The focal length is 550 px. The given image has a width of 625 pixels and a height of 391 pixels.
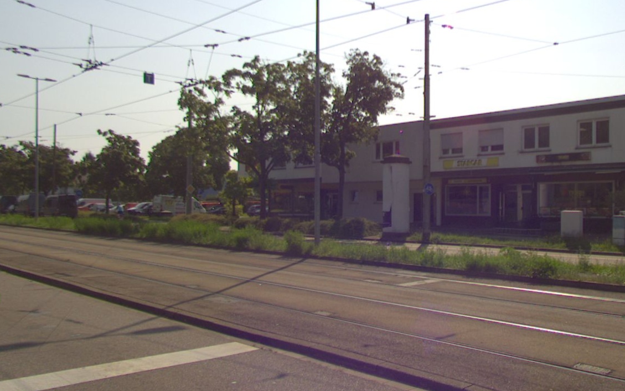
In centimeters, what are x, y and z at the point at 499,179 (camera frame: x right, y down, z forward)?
(1162, -96, 3315)

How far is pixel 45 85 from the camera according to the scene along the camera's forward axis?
4197 centimetres

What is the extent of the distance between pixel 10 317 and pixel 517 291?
8.31 m

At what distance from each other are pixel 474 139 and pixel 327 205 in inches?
658

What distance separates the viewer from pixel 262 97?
3646 centimetres

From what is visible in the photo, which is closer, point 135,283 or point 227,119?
point 135,283

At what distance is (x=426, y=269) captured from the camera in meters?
13.1

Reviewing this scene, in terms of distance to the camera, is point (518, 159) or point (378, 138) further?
point (378, 138)

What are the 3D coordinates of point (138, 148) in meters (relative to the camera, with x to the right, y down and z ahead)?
(-17.53, -4.72, 59.68)

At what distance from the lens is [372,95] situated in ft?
105

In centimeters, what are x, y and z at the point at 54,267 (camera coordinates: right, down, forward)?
(-671, 184, 1564)

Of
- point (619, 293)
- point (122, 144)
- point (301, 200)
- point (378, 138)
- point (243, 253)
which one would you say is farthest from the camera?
point (122, 144)

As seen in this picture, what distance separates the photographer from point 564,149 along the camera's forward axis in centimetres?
2785

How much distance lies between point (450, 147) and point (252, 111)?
570 inches

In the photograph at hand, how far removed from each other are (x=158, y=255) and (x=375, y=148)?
2236 cm

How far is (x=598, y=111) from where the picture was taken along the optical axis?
2642 centimetres

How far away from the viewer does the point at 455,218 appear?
117ft

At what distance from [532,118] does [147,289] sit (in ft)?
80.2

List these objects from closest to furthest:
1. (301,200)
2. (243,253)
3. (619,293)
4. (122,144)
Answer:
(619,293) < (243,253) < (301,200) < (122,144)

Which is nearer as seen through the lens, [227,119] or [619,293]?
[619,293]

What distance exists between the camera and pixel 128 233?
89.7ft

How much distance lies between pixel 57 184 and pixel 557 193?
6355 centimetres

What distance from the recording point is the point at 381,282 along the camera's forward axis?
11658mm
